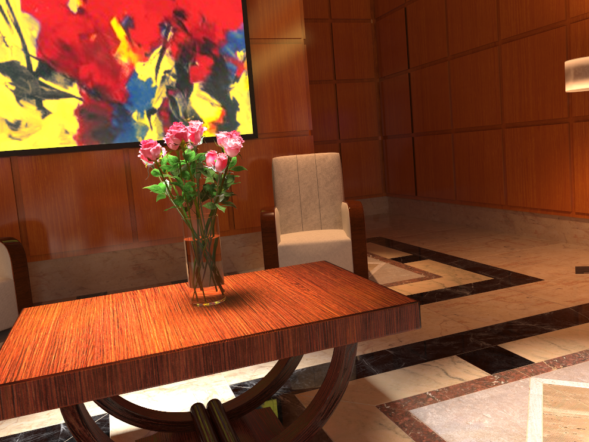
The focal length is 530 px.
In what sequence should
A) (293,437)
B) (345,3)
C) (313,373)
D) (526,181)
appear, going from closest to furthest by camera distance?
(293,437) < (313,373) < (526,181) < (345,3)

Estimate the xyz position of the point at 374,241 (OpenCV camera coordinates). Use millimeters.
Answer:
(824, 209, 5481)

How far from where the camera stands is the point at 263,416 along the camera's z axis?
205 cm

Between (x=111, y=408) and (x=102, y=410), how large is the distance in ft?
1.59

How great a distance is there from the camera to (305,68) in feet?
15.2

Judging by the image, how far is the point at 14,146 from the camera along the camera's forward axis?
3.85 m

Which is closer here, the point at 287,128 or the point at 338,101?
the point at 287,128

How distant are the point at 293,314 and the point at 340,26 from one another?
20.2ft

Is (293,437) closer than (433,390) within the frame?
Yes

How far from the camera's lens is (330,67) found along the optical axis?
23.0 feet

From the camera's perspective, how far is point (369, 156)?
7.33 meters

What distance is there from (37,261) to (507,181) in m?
4.27

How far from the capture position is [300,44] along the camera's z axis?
15.0ft

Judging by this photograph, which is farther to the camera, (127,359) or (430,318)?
(430,318)

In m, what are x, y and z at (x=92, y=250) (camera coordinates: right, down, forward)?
(-1.59, 0.23, 4.18)

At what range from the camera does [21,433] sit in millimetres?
2091

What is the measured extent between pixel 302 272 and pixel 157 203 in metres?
2.52

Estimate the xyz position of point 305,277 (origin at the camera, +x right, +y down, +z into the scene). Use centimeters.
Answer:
(4, 21, 198)

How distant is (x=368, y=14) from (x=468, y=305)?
514cm

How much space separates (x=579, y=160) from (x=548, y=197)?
48 cm

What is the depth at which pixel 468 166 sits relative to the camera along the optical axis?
5.70 meters

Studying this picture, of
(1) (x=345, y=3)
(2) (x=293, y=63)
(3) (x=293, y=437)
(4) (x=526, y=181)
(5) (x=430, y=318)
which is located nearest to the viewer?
(3) (x=293, y=437)

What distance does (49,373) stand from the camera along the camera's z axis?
1.27 m
